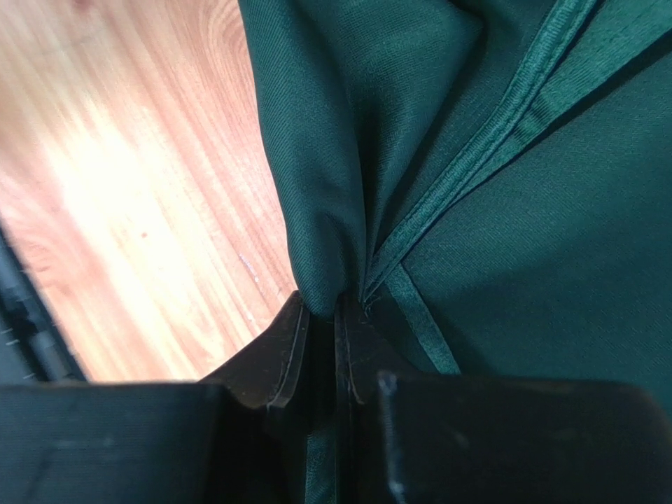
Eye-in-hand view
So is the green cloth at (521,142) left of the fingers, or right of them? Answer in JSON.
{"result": "right"}

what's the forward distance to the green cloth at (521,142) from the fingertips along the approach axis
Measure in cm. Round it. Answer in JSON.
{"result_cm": 2}

